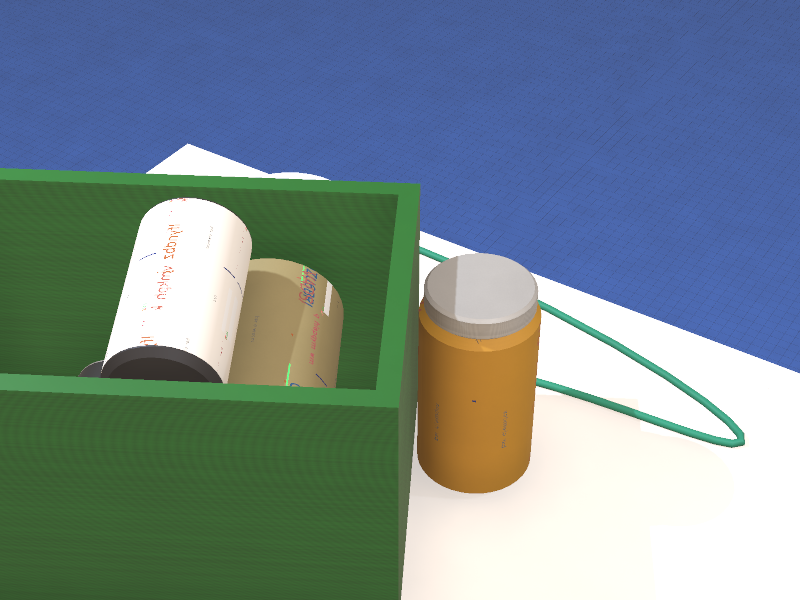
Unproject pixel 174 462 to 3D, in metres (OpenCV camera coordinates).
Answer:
(-0.118, 0.085, 0.763)

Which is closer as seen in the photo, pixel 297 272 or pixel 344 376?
pixel 297 272

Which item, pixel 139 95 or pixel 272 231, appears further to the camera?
pixel 139 95

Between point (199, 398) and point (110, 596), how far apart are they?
0.169 meters

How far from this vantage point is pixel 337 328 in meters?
0.880

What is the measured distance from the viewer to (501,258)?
87.3 cm

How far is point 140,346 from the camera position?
752 mm

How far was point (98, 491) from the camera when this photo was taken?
78.0 cm

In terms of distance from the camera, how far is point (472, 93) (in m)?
2.782

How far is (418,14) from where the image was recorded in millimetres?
3033

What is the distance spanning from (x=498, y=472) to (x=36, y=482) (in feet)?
0.925

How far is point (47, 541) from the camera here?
2.650 feet

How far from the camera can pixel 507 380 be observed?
2.804 feet

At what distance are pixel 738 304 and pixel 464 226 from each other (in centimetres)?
46.8

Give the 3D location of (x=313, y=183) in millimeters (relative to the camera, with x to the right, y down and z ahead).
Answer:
(-52, -70, 885)

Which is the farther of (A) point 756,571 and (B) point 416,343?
(B) point 416,343

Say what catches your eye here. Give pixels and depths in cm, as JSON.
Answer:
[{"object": "can", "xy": [181, 295], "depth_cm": 77.7}]

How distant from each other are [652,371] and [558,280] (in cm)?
132.6
